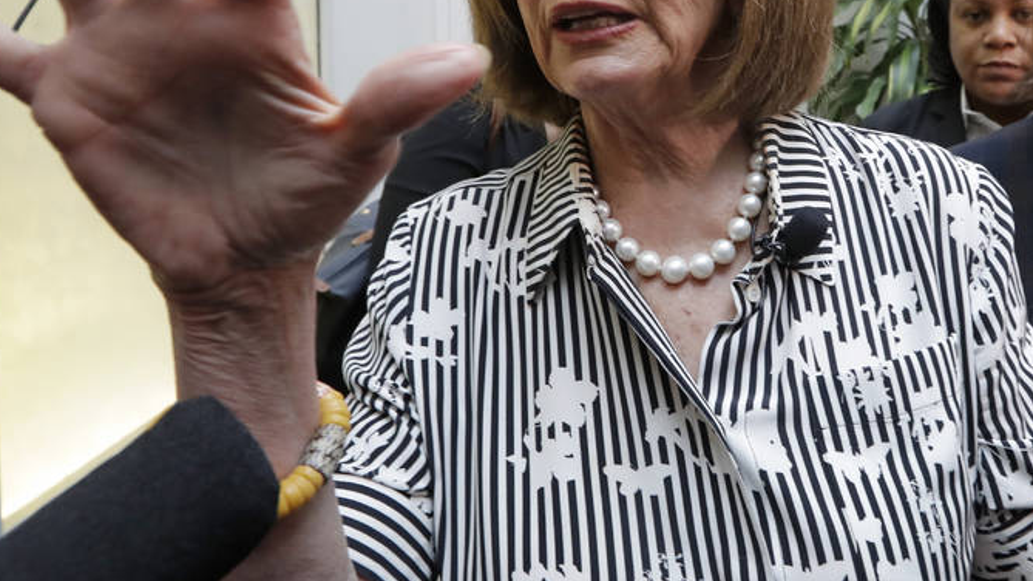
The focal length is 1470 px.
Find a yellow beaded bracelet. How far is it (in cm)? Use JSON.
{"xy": [317, 451], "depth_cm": 56.5}
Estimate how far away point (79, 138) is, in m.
0.52
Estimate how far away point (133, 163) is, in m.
0.53
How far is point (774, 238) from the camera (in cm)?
77.7
